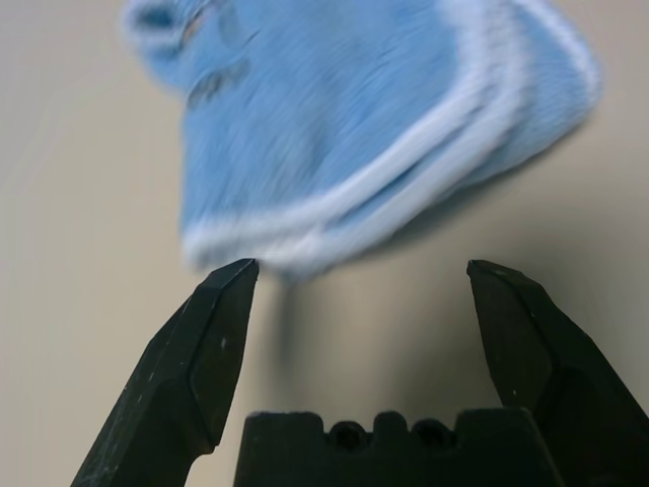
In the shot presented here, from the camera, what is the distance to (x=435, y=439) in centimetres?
6.4

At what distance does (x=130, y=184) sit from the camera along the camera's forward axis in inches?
6.93

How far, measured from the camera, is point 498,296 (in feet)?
0.333

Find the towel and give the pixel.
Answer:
(355, 131)

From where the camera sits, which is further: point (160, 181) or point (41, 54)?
point (41, 54)

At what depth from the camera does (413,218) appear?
136 millimetres

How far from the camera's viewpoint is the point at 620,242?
4.48 inches

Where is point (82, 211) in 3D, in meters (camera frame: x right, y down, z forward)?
(-0.105, -0.014, 0.176)

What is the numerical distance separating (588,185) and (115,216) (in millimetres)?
177

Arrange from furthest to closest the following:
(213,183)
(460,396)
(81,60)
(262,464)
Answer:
(81,60)
(213,183)
(460,396)
(262,464)

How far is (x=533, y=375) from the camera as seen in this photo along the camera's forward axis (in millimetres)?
83

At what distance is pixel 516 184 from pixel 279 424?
0.356ft

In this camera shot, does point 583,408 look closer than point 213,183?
Yes

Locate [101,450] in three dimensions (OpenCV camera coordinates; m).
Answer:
(-0.034, 0.033, 0.062)

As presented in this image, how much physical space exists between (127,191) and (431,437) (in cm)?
16.0

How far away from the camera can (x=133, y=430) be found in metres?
0.064

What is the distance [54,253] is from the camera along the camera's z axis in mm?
170

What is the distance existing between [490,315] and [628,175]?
6.5cm
